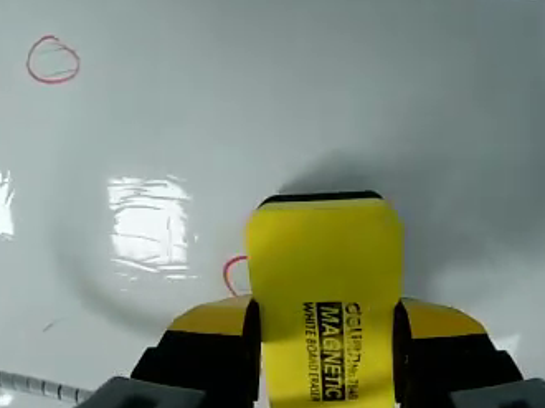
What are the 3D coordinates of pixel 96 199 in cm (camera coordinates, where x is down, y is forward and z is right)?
(0.0, 15.5, -8.6)

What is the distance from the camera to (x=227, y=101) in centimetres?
13.5

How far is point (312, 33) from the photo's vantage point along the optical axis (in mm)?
124

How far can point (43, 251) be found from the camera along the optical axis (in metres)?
0.17

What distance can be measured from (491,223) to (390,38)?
91 mm

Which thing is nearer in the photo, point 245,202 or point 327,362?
point 327,362

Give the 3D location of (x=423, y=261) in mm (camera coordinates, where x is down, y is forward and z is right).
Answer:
(26, 138, 64)

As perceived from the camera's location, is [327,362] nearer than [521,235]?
Yes

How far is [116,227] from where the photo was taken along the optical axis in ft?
0.51

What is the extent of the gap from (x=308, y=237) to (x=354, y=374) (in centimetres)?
5.0

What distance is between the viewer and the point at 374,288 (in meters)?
0.10

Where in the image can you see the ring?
(53,60)

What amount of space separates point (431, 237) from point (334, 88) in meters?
0.07

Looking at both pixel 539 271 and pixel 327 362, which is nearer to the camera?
pixel 327 362

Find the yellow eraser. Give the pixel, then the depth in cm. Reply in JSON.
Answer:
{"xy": [322, 308], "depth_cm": 10.1}

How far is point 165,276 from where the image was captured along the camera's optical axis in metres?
0.16

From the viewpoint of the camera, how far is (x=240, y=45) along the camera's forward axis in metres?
0.13

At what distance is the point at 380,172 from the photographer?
5.22 inches

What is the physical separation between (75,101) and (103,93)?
0.74 inches
